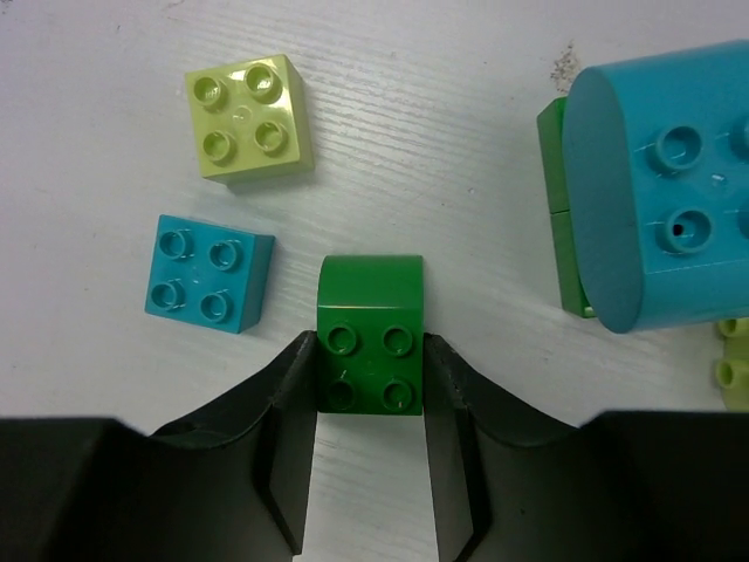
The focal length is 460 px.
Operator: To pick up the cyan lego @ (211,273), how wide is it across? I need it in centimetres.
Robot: 3.5 cm
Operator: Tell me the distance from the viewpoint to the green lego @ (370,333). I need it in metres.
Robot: 0.134 m
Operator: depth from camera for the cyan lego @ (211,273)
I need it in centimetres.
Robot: 13.9 cm
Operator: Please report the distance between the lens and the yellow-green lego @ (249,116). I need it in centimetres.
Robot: 13.4 cm
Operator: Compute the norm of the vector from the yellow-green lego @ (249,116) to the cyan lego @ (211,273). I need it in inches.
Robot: 1.9 in
